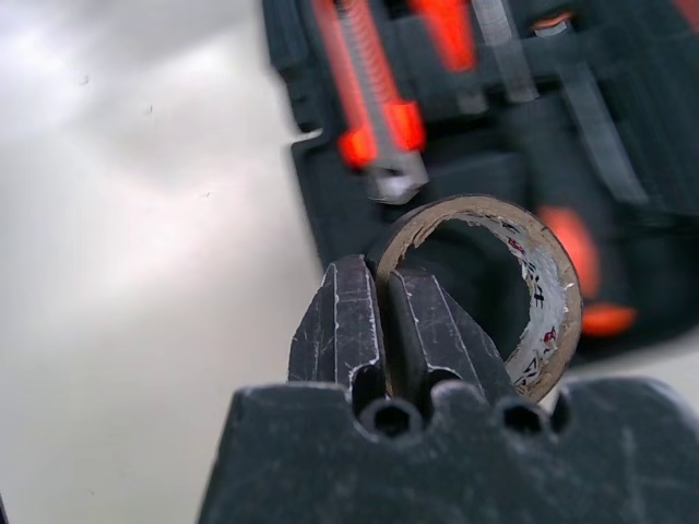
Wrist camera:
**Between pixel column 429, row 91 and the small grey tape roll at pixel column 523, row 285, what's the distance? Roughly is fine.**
About 9 cm

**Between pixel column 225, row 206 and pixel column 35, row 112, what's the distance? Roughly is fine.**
About 11 cm

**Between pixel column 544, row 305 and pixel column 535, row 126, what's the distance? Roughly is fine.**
About 8 cm

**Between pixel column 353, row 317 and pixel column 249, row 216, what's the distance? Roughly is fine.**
About 13 cm

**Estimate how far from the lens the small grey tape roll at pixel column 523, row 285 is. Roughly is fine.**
About 12 cm

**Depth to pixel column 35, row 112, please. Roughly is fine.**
About 21 cm

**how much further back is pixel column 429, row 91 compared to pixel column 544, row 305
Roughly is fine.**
About 5 cm

